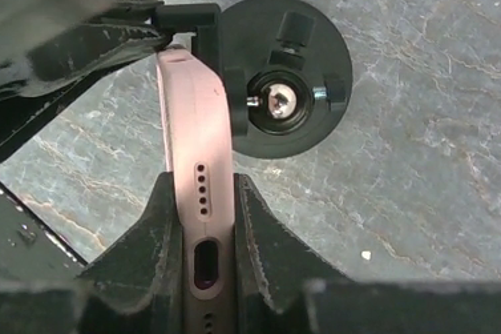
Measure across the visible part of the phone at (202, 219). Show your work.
True size ≈ 1.1 cm
Edges: (181, 222), (234, 217)
Size in the image = √((234 − 181)² + (222 − 217)²) = 53 px
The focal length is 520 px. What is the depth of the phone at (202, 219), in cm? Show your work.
Depth = focal length × true size ÷ size in the image = 520 × 1.1 ÷ 53 = 10.8 cm
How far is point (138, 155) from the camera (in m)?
0.377
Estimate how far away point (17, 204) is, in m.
0.381
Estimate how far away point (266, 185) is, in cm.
38.0
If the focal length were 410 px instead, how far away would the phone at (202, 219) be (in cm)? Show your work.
Depth = focal length × true size ÷ size in the image = 410 × 1.1 ÷ 53 = 8.5 cm
